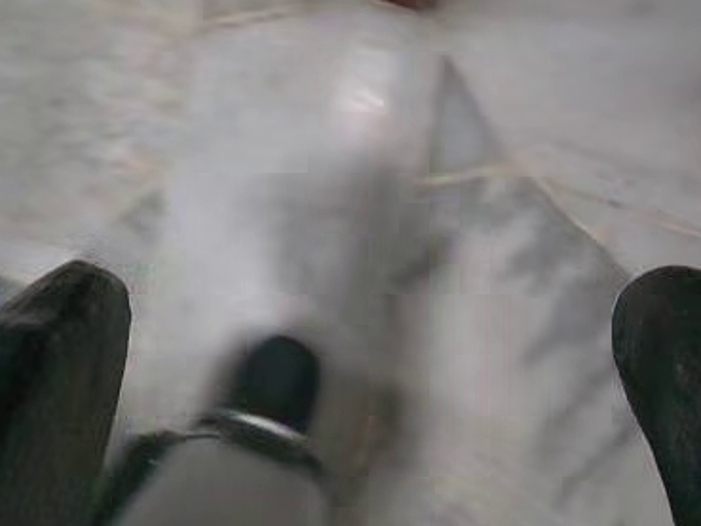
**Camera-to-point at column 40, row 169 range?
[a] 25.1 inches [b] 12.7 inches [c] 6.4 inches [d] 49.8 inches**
[a] 25.1 inches

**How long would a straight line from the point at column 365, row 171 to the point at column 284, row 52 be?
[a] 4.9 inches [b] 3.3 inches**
[a] 4.9 inches

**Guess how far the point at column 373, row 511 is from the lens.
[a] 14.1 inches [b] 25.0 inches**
[b] 25.0 inches

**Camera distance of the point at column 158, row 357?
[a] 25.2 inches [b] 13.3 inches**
[a] 25.2 inches

